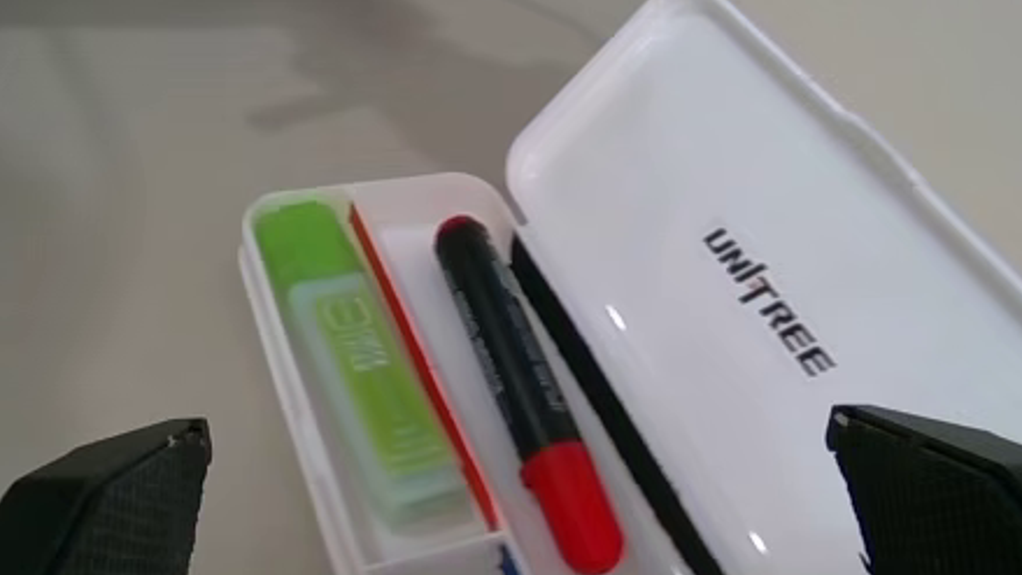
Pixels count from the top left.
Prompt: Work out how far the green marker at pixel column 317, row 273 is from the red marker at pixel column 562, row 476. Round it.
Response: 10 cm

Prompt: Tell me how wide the red marker at pixel column 562, row 476 is. Round it.
Response: 2 cm

Prompt: Determine whether the green marker at pixel column 317, row 273 is narrower than 5.5 cm.
Response: yes

Prompt: The red marker at pixel column 562, row 476 is how far from the camera? Round it.
Response: 24 cm

